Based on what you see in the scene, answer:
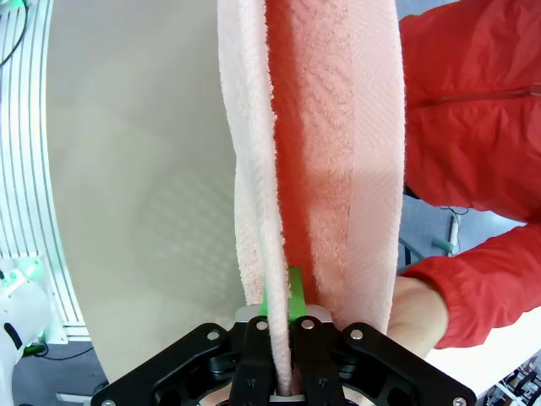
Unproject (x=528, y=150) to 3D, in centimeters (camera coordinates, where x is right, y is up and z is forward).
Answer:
(31.2, 7.0, 27.1)

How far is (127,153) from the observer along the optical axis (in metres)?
0.437

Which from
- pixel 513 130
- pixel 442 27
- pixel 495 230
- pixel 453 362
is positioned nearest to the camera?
pixel 513 130

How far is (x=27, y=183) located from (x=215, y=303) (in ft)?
1.613

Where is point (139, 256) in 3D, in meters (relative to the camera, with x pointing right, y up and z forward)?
(-0.222, -0.081, 0.478)

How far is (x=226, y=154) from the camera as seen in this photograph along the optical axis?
0.475 meters

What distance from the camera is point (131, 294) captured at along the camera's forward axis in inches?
19.23

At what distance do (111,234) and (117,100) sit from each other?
0.218 metres

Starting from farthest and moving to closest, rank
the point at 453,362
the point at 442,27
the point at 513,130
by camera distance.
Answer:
the point at 453,362 → the point at 442,27 → the point at 513,130

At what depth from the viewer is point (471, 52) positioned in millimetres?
314

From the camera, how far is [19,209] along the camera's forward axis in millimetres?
524

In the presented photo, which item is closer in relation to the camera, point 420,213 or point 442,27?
point 442,27

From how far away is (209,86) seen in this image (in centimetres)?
44.4

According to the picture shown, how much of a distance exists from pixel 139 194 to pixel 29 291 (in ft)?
1.341

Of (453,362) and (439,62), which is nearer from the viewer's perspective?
(439,62)

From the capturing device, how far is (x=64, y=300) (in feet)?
1.945

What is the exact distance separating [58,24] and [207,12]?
26.2cm

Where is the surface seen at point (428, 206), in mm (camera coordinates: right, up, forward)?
(959, 11, 1698)

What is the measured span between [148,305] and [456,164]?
0.564m

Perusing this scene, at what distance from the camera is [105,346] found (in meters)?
0.497

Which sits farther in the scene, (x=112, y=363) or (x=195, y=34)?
(x=112, y=363)

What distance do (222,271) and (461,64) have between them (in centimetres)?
50.2

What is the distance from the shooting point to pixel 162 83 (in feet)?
1.397
